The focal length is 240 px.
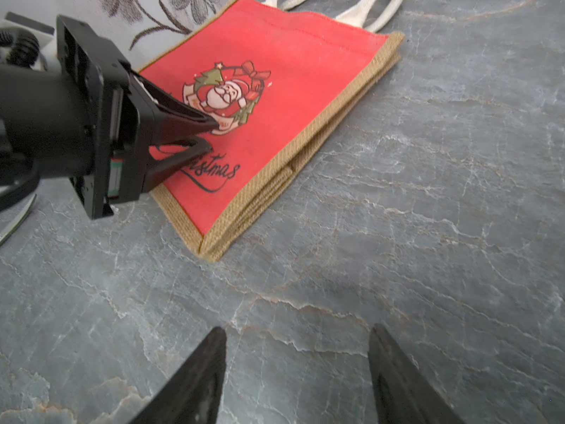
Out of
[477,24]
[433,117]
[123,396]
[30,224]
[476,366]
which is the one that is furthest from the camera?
[30,224]

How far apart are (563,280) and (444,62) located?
0.192m

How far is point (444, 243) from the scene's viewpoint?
150mm

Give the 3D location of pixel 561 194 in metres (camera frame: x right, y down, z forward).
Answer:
(0.181, -0.011, 0.145)

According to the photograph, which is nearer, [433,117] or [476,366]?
[476,366]

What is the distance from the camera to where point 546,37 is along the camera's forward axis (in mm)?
202

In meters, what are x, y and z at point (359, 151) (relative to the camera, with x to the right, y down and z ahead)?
(0.065, -0.048, 0.197)

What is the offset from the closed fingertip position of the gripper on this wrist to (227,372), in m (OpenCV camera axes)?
(-0.038, 0.043, 0.053)

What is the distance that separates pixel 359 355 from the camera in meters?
0.136

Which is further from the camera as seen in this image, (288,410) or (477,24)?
(477,24)

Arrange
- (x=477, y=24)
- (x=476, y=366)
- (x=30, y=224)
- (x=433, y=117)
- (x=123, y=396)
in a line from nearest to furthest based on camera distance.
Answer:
(x=476, y=366) < (x=123, y=396) < (x=433, y=117) < (x=477, y=24) < (x=30, y=224)

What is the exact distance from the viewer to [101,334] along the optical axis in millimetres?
183

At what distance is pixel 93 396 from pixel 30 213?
0.208 metres

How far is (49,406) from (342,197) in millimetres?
242

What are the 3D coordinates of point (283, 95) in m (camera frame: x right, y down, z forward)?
(0.002, -0.101, 0.220)

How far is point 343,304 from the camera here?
5.88 inches

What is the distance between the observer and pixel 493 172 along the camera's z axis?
0.162m

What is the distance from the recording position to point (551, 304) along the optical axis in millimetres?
123

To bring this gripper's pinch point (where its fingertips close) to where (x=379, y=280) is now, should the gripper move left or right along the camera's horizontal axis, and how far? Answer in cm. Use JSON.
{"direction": "right", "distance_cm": 5.7}

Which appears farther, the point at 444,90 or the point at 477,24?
the point at 477,24

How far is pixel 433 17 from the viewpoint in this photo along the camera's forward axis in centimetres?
25.0

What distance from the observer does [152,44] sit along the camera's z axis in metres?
0.376

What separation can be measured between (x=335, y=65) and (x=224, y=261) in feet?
0.629

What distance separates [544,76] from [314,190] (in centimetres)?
21.2

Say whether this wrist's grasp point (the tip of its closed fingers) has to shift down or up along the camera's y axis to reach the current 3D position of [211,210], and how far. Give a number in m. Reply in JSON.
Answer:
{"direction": "up", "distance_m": 0.050}

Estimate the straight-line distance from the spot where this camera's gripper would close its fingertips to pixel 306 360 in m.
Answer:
0.056

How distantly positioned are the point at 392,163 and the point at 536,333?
4.87 inches
